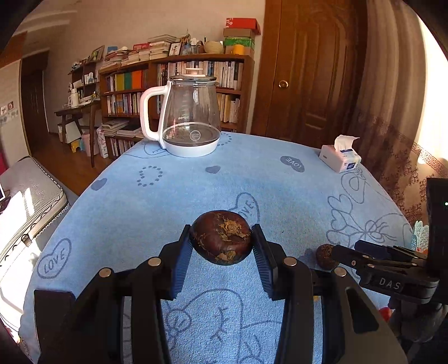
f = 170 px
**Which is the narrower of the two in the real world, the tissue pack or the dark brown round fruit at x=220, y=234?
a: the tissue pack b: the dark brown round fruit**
b

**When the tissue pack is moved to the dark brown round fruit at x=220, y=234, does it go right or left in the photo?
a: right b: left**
b

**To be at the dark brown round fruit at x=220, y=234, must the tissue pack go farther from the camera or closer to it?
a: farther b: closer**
b

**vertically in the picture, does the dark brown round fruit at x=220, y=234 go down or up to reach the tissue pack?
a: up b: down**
a

